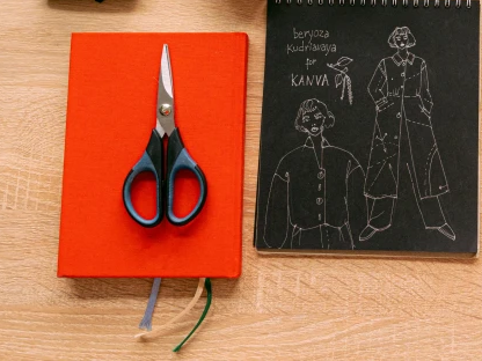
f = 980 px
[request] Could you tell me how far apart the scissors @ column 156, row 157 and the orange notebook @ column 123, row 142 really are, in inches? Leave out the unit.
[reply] 1.5
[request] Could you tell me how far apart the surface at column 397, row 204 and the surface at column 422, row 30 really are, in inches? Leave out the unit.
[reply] 6.2
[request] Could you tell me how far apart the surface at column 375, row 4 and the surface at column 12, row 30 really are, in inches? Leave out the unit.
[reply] 13.2
